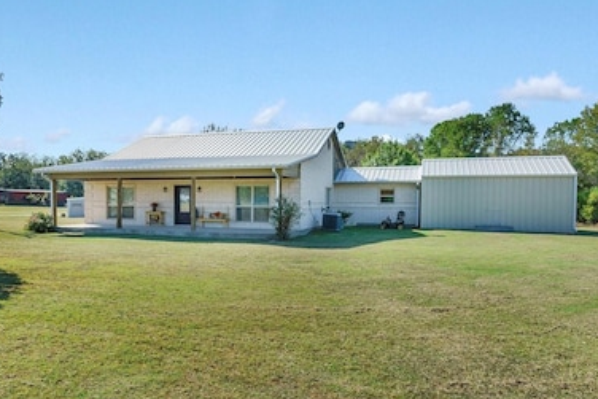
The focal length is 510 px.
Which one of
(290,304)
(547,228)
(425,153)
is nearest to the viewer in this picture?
(290,304)

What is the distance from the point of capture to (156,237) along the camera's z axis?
17.7m

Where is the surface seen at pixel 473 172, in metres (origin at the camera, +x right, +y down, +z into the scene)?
(7.80, -1.18, 24.61)

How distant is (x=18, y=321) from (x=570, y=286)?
899cm

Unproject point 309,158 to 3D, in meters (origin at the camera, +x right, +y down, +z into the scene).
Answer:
(0.30, -1.50, 19.14)

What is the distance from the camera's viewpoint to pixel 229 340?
5687 mm

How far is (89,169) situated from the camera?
770 inches

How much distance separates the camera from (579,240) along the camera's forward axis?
19.0 meters

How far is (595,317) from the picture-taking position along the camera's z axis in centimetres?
744

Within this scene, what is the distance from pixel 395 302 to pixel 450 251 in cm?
720

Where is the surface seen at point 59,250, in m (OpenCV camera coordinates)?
(-6.55, 1.40, 13.17)

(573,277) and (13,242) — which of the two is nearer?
(573,277)

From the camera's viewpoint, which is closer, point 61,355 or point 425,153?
point 61,355

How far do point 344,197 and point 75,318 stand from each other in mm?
21370

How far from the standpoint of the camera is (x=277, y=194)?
61.1 feet

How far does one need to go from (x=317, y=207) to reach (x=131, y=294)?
1548cm

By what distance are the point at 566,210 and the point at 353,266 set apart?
15.8 m

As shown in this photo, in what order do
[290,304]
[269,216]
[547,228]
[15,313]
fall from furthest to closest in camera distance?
1. [547,228]
2. [269,216]
3. [290,304]
4. [15,313]

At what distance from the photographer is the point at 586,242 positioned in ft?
60.2

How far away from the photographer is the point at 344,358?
209 inches

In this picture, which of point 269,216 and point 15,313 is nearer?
point 15,313

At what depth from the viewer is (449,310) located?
7500 millimetres

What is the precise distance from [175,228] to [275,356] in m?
15.5
